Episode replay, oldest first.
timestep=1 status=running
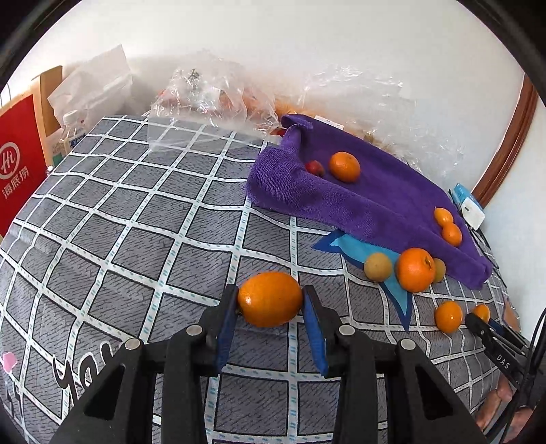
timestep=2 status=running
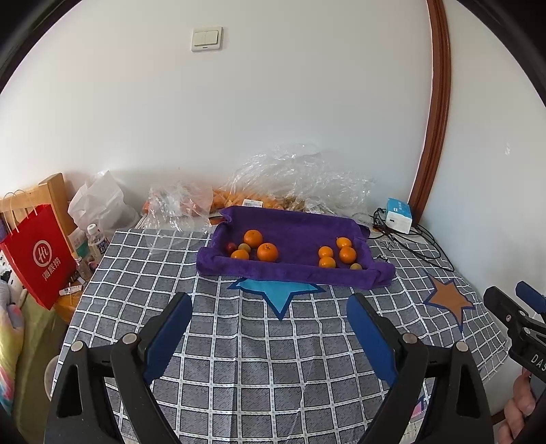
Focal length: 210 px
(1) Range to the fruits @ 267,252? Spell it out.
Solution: Forty-one centimetres.
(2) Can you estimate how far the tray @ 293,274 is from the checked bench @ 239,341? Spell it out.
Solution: Sixteen centimetres.
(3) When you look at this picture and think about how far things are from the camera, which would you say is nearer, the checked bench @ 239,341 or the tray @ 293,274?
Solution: The checked bench.
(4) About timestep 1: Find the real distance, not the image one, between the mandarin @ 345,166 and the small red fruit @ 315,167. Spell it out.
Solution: Four centimetres.
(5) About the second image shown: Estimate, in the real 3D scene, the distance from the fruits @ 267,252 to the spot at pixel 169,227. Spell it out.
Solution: Twenty-five centimetres.
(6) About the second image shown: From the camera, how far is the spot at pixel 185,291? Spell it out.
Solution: Thirty-four centimetres.
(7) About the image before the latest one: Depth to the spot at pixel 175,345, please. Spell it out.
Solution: Six centimetres.
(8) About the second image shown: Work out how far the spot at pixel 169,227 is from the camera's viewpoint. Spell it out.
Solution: Forty-seven centimetres.
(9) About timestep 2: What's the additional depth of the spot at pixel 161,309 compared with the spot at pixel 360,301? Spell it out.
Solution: Twenty-one centimetres.
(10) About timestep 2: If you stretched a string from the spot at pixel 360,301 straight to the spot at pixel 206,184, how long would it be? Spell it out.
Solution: Fifty-six centimetres.
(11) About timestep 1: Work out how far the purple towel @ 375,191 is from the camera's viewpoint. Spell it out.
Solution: Twenty-six centimetres.
